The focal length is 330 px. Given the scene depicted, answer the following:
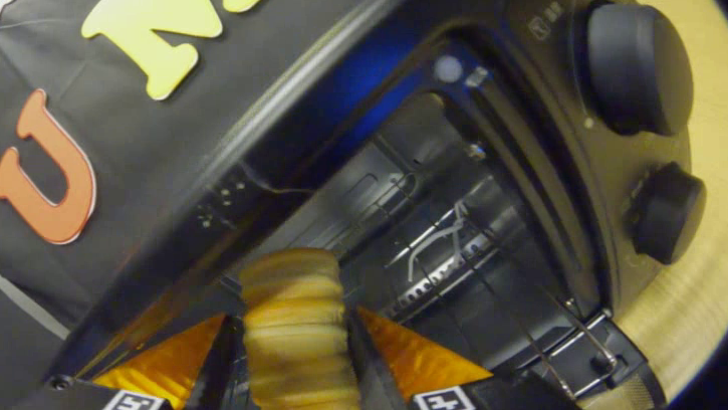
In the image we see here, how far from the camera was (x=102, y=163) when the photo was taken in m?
0.44

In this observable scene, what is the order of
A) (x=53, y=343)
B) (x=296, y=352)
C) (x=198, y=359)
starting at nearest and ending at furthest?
(x=198, y=359)
(x=296, y=352)
(x=53, y=343)

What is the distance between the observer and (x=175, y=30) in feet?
1.30

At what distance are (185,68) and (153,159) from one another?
0.585 ft

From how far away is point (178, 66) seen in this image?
0.41 metres

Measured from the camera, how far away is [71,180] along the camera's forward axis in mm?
435

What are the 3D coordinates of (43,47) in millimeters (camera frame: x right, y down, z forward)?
(-645, -389, 353)

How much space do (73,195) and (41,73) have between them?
324mm

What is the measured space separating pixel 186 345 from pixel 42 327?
0.83m

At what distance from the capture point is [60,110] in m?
0.40

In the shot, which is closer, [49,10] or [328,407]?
[328,407]

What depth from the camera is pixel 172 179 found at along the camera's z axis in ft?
1.50

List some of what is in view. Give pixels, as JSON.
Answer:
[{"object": "wooden counter", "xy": [717, 151]}]

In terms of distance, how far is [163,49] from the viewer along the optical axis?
1.324ft

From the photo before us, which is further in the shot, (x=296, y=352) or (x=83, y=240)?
(x=83, y=240)

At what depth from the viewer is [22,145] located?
39.9 centimetres

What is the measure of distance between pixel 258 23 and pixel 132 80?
0.24 meters

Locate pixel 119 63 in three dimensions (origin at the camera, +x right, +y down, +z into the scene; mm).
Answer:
(-406, -285, 400)
